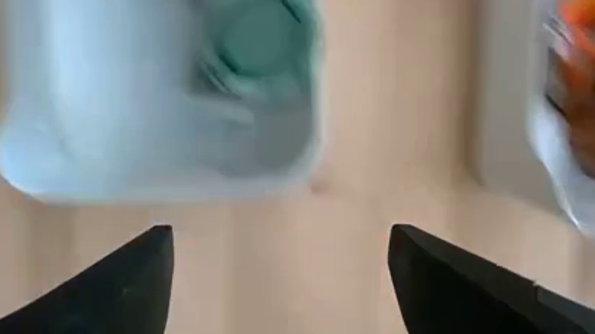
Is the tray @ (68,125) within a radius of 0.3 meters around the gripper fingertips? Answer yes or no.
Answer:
Yes.
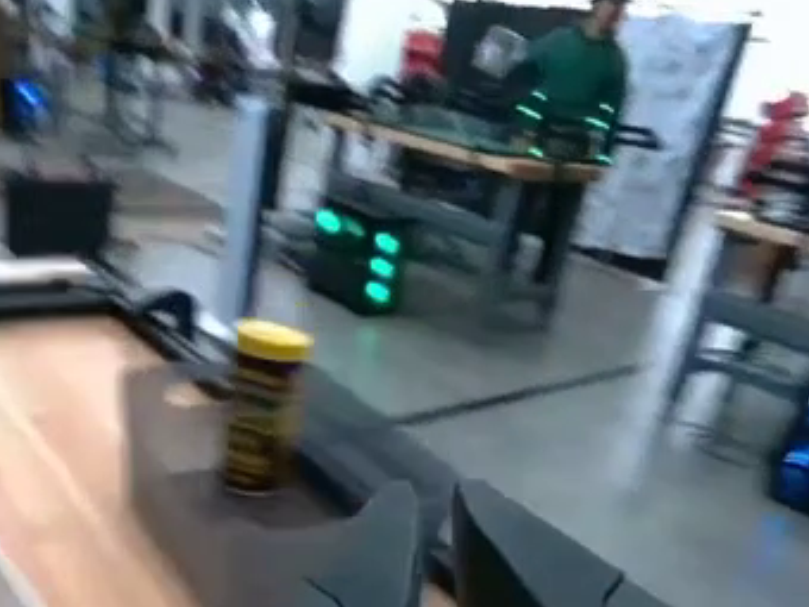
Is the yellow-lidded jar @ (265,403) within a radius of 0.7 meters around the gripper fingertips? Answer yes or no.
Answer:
Yes.
